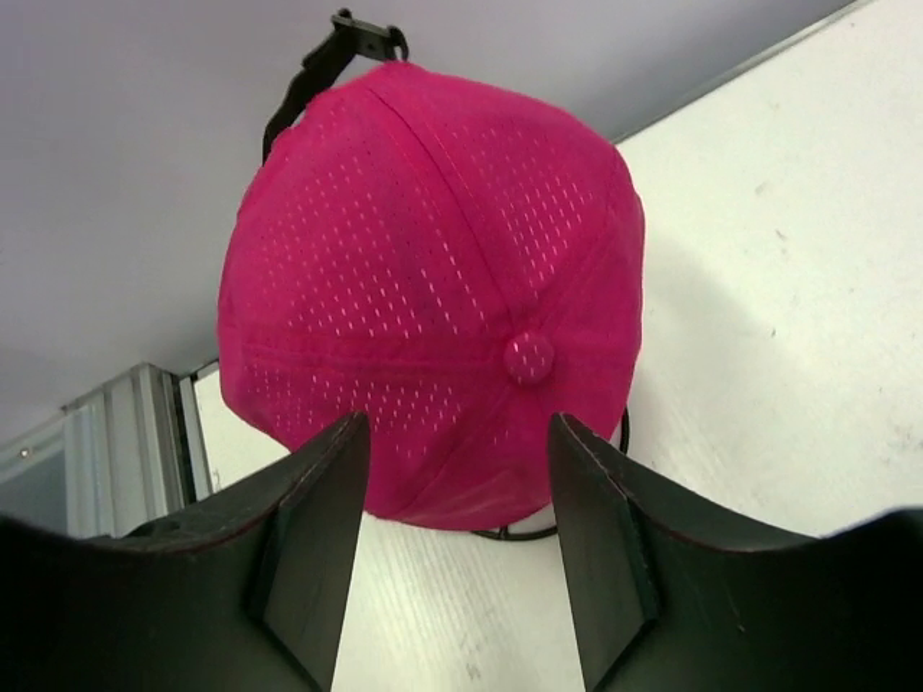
Question: Camera-to-pink cap range, in centimeters? Format: JSON
Answer: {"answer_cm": 15.8}

Question: Tell me how wide the pink cap is. Give it in centimeters. Format: JSON
Answer: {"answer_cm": 14.1}

